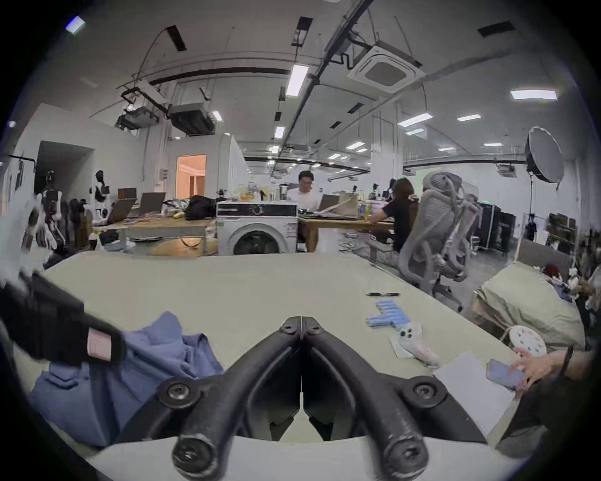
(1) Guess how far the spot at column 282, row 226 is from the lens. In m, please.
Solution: Approx. 1.26 m.
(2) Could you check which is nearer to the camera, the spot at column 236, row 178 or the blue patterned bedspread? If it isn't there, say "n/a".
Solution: n/a
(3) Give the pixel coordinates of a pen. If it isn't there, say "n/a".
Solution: column 383, row 295
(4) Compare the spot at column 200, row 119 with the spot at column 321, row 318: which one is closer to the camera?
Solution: The spot at column 321, row 318.
